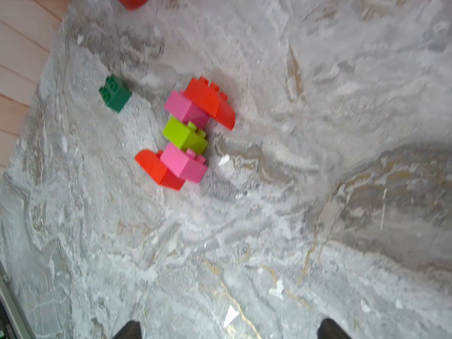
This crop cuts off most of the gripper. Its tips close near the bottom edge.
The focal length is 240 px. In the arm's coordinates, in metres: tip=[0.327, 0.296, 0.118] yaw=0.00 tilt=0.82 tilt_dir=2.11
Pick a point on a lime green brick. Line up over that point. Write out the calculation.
Lime green brick: at (186, 136)
Spot straight below the gripper: (299, 296)
Error right in the picture ~ -0.090 m
Error up in the picture ~ 0.128 m
Picture right, in the arm's axes = (cos(yaw), sin(yaw)) = (cos(0.00), sin(0.00)) = (1.000, 0.000)
Picture up, in the arm's axes = (-sin(yaw), cos(yaw)) = (0.000, 1.000)
Move = error right * picture right + error up * picture up = -0.090 * (1.000, 0.000) + 0.128 * (0.000, 1.000) = (-0.090, 0.128) m
Target = tip + move = (0.327, 0.296) + (-0.090, 0.128) = (0.237, 0.424) m
Length of the move = sqrt((-0.090)**2 + 0.128**2) = 0.156 m
Lined up to begin with (within 0.02 m)? 0.156 >= 0.02, so no
